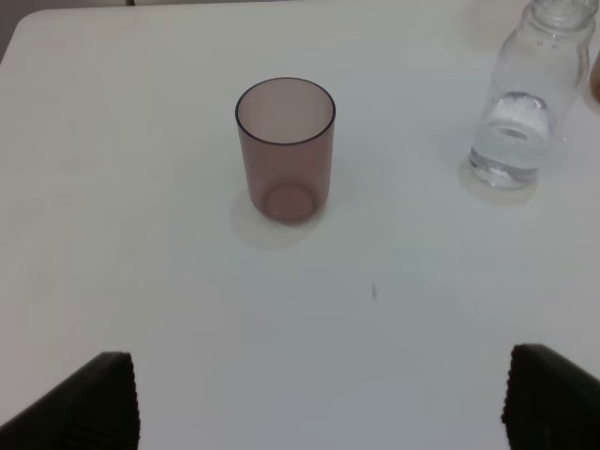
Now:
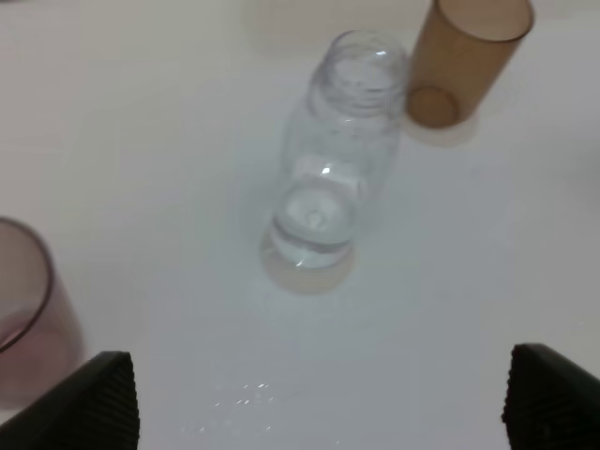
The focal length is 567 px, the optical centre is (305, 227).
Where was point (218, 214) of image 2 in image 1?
[434, 144]
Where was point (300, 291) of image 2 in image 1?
[490, 199]
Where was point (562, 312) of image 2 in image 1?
out of view
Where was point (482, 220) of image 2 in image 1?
out of view
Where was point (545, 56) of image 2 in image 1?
out of view
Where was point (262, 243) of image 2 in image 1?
[464, 166]
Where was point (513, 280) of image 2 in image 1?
out of view
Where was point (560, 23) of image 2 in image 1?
out of view
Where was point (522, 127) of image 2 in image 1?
out of view
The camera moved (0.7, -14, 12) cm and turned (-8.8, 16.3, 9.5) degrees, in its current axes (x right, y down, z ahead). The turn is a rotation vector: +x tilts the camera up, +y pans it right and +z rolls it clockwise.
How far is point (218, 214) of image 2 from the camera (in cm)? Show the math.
Match in image 1: (434, 144)
Lens distortion: small
Without the rotation = (434, 144) rotated by (8.8, -16.3, -9.5) degrees = (250, 47)
Parallax in y = 47 - 214 = -167 px
Pixels from centre = 47 - 227 = -180 px
Depth = (focal length * move down - pixels from centre * move ahead) / parallax = (567 * (-14) - (-180) * 12) / (-167) = (-7938 - (-2160)) / (-167) = -5778 / (-167) = 34.6 cm
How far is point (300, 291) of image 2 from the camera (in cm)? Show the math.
Match in image 1: (490, 199)
Lens distortion: small
Without the rotation = (490, 199) rotated by (8.8, -16.3, -9.5) degrees = (311, 97)
Parallax in y = 97 - 291 = -194 px
Pixels from centre = 97 - 227 = -130 px
Depth = (focal length * move down - pixels from centre * move ahead) / parallax = (567 * (-14) - (-130) * 12) / (-194) = (-7938 - (-1560)) / (-194) = -6378 / (-194) = 32.9 cm
